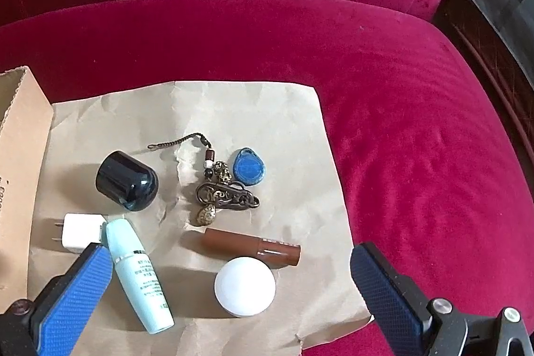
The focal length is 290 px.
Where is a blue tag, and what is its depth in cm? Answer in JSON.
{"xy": [248, 166], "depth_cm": 24.2}
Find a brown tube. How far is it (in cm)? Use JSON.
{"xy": [240, 245], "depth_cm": 20.3}
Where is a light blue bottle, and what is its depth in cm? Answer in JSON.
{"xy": [135, 273], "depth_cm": 17.6}
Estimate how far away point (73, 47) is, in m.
0.309
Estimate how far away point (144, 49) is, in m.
0.308
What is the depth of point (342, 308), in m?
0.189
